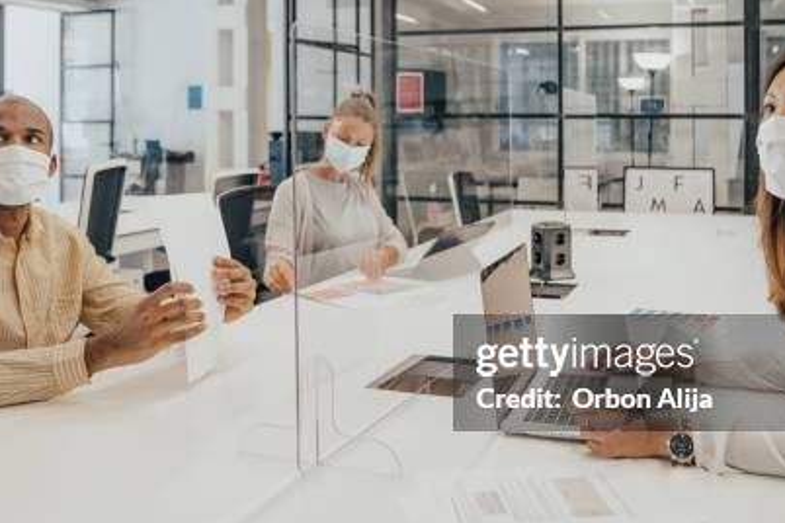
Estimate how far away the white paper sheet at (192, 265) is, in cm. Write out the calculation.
Opposite edges: (178, 195), (212, 371)
Real span ≈ 31.9 cm
Span in the image = √((212 − 178)² + (371 − 195)²) = 179 px
Focal length ≈ 930 px
Distance = focal length × real span ÷ span in the image = 930 × 31.9 ÷ 179 = 165.7 cm
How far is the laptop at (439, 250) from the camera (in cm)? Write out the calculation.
Opposite edges: (392, 275), (493, 222)
Real span ≈ 22.5 cm
Span in the image = √((493 − 392)² + (275 − 222)²) = 114 px
Distance = focal length × real span ÷ span in the image = 930 × 22.5 ÷ 114 = 183.6 cm
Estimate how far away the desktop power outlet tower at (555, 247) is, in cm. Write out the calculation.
Opposite edges: (552, 220), (552, 281)
Real span ≈ 18.6 cm
Span in the image = 281 − 220 = 61 px
Distance = focal length × real span ÷ span in the image = 930 × 18.6 ÷ 61 = 283.6 cm
